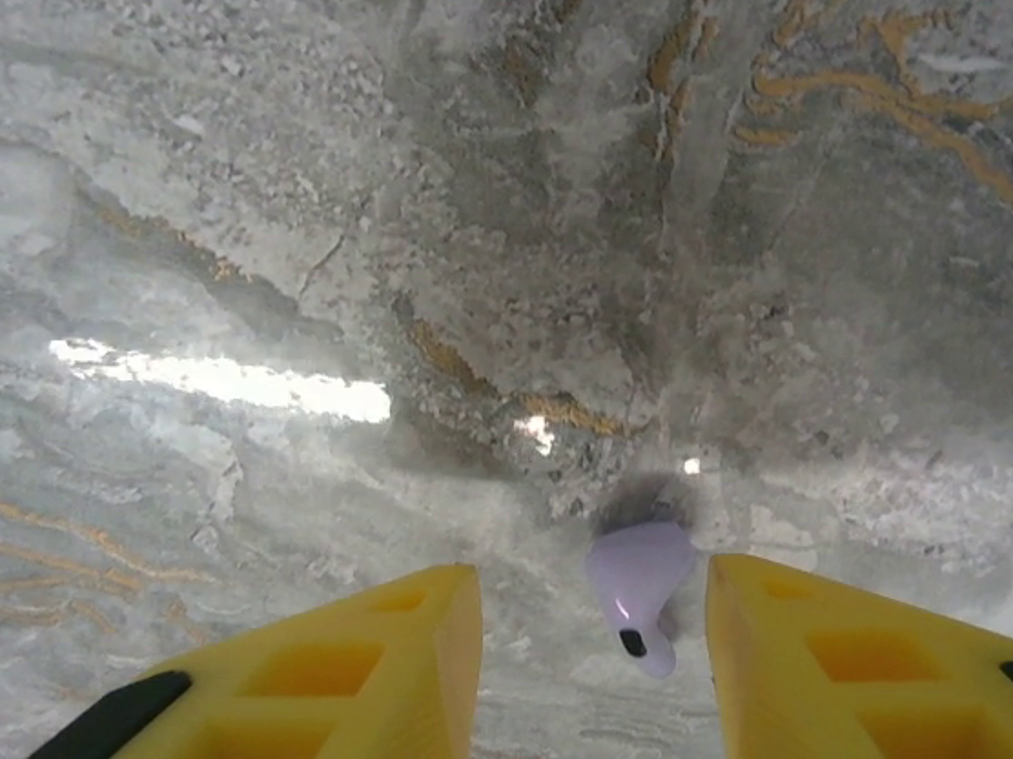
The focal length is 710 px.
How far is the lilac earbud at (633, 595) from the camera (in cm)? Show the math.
Physical size: about 1.8 cm
Opposite edges: (624, 646), (647, 523)
Size in the image = sqrt((647 - 624)^2 + (646 - 523)^2) = 125 px
Depth = focal length * physical size / size in the image = 710 * 1.8 / 125 = 10.2 cm
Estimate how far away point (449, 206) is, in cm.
9.2
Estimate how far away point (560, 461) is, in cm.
10.8
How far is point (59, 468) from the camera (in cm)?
10.6
